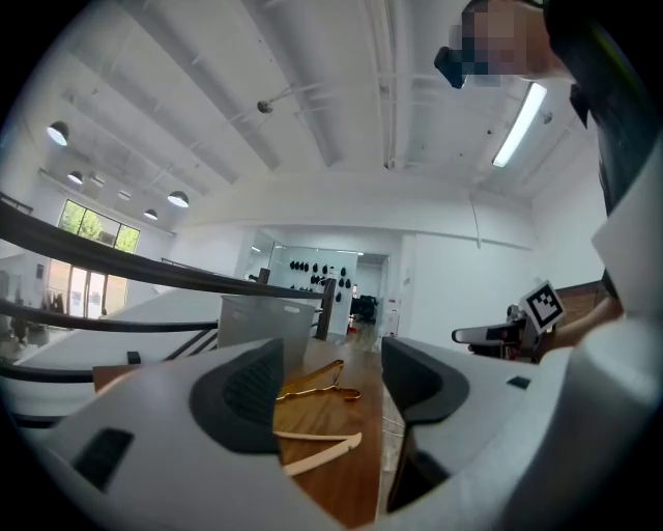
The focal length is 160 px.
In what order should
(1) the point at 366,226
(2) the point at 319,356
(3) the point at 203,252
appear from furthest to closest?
1. (3) the point at 203,252
2. (1) the point at 366,226
3. (2) the point at 319,356

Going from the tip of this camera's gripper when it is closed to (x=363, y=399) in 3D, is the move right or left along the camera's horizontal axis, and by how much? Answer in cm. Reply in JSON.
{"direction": "right", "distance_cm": 8.9}

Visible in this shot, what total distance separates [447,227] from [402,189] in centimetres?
96.1

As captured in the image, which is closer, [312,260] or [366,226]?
[366,226]

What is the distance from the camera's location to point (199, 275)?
0.524 m

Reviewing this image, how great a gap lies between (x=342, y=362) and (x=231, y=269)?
3542 mm

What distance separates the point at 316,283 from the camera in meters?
4.410

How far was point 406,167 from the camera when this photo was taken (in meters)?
2.371

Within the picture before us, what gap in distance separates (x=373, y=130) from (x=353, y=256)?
9.953ft

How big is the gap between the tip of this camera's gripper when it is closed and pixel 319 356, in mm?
685

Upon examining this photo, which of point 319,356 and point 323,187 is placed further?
point 323,187

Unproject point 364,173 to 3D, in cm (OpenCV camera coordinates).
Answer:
(62.2, -164.6, 263.0)

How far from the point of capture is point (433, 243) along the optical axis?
6.778ft

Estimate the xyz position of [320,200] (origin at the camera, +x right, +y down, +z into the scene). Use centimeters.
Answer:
(-18.3, -112.2, 271.5)

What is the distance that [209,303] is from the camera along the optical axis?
5.711 ft

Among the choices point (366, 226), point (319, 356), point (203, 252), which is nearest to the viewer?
point (319, 356)

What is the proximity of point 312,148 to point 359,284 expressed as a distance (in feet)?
15.675

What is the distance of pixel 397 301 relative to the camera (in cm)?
297.6

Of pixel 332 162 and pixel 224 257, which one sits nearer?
pixel 332 162

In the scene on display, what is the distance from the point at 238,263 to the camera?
3301mm

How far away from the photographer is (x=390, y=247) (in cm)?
391.8

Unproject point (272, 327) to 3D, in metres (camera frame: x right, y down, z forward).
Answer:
(-0.148, 0.167, 0.369)

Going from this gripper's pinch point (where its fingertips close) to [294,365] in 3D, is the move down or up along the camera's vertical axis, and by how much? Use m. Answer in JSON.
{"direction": "down", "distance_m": 0.320}

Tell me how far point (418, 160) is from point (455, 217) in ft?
3.878

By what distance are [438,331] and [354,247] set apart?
2858 millimetres

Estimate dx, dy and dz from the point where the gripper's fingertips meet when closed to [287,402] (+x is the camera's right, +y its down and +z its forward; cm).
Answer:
(-11.8, 30.7, 19.9)

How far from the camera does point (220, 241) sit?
139.72 inches
